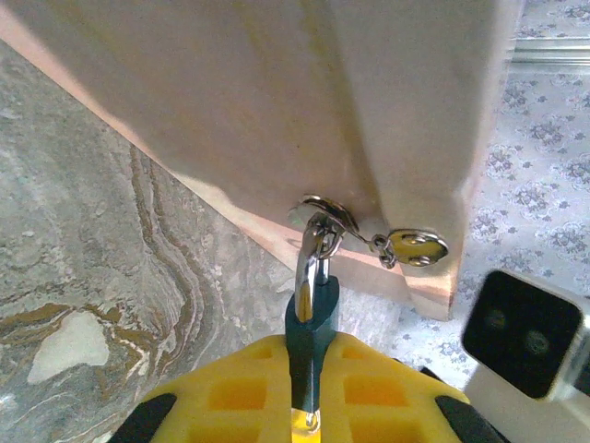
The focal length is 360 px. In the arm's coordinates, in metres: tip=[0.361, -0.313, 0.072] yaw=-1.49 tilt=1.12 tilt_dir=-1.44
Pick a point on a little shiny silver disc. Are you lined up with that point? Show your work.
Little shiny silver disc: at (417, 246)
Where the gripper would land, going straight down: (150, 302)
Error right in the picture: about 0.014 m
Error up in the picture: about 0.030 m
Picture right, in the arm's axes = (cos(yaw), sin(yaw)) = (cos(-1.49), sin(-1.49)) = (0.081, -0.997)
Picture up, in the arm's axes = (-sin(yaw), cos(yaw)) = (0.997, 0.081)
Move = error right * picture right + error up * picture up = 0.014 * (0.081, -0.997) + 0.030 * (0.997, 0.081) = (0.031, -0.012) m
New position = tip + move = (0.361, -0.313) + (0.031, -0.012) = (0.392, -0.325) m
Distance to move = sqrt(0.031^2 + (-0.012)^2) = 0.033 m
Lined up (within 0.02 m)? 0.033 >= 0.02, so no
